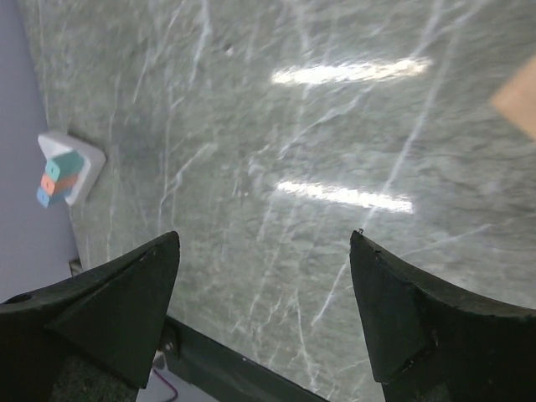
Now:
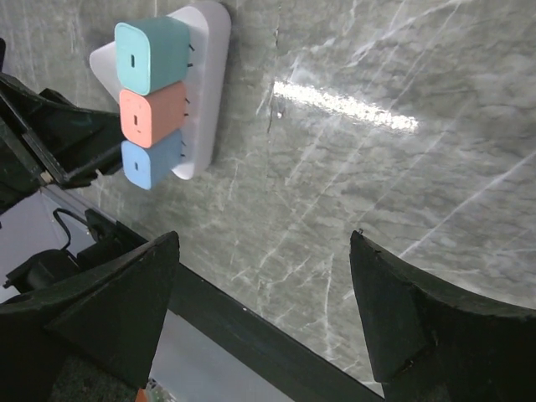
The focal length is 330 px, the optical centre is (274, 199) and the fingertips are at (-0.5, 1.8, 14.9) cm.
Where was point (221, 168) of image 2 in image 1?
[215, 238]
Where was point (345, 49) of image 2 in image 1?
[275, 150]
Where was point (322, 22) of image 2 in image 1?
[260, 137]
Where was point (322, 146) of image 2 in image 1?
[274, 210]
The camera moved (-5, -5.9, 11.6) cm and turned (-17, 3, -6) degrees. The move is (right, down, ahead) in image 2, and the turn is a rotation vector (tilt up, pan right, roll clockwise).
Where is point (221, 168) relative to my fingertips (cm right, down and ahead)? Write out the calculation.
Same point in image 1: (215, 238)
Lens distortion: small
Corrected for the turn = (215, 238) rotated by (17, -3, 6) degrees = (197, 132)
Shift in y = 132 - 168 = -36 px
Pixels from centre = 132 - 199 = -67 px
Depth = (focal length * move down - pixels from centre * move ahead) / shift = (330 * (-5.9) - (-67) * 11.6) / (-36) = (-1947 - (-777.2)) / (-36) = -1169.8 / (-36) = 32.5 cm
Right of the camera = (x - centre x) * depth / focal length = (221 - 274) * 32.5 / 330 = -5.2 cm
Down from the camera = (y - centre y) * depth / focal length = (168 - 199) * 32.5 / 330 = -3.1 cm
From the fingertips = (right, down, depth) - fingertips = (-5.2, -3.1, 32.5) - (-0.5, 1.8, 14.9) = (-4.7, -4.9, 17.6) cm
Is that point where the fingertips would close? no
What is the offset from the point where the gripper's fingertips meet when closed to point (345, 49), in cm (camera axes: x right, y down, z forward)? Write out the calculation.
Same point in image 1: (275, 150)
Lens distortion: small
Corrected for the turn = (275, 150) rotated by (17, -3, 6) degrees = (268, 42)
Shift in x = 268 - 345 = -77 px
Pixels from centre = 268 - 274 = -6 px
Depth = (focal length * move right - pixels from centre * move ahead) / shift = (330 * (-5) - (-6) * 11.6) / (-77) = (-1650 - (-69.6)) / (-77) = -1580.4 / (-77) = 20.5 cm
Right of the camera = (x - centre x) * depth / focal length = (345 - 274) * 20.5 / 330 = 4.4 cm
Down from the camera = (y - centre y) * depth / focal length = (49 - 199) * 20.5 / 330 = -9.3 cm
From the fingertips = (right, down, depth) - fingertips = (4.4, -9.3, 20.5) - (-0.5, 1.8, 14.9) = (4.9, -11.1, 5.6) cm
Is that point where the fingertips would close? no
